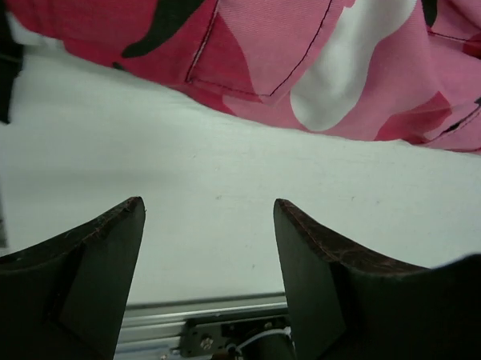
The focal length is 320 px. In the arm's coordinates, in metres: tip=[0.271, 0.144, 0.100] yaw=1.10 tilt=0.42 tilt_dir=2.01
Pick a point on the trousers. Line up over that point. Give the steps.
Trousers: pixel (304, 48)
Spot straight below the gripper: (180, 133)
Error right in the picture: about 0.054 m
Error up in the picture: about 0.063 m
Picture right, in the arm's axes = (cos(yaw), sin(yaw)) = (cos(1.10), sin(1.10)) = (0.454, 0.891)
Picture up, in the arm's axes = (-sin(yaw), cos(yaw)) = (-0.891, 0.454)
Move = error right * picture right + error up * picture up = 0.054 * (0.454, 0.891) + 0.063 * (-0.891, 0.454) = (-0.032, 0.077) m
Goal = tip + move = (0.271, 0.144) + (-0.032, 0.077) = (0.239, 0.221) m
Distance to move = sqrt((-0.032)^2 + 0.077^2) = 0.083 m
Lined up before the move (within 0.02 m)? 0.083 >= 0.02, so no
